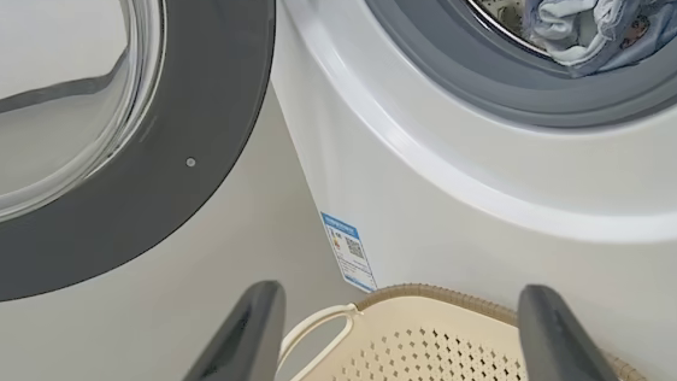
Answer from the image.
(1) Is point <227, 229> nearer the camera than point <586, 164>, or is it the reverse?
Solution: Point <586, 164>.
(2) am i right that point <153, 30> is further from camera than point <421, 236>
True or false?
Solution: False.
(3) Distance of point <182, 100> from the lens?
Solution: Approximately 0.482 meters.
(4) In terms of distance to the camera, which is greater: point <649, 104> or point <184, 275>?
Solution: Point <184, 275>.
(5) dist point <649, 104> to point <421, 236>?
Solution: Approximately 0.265 meters.
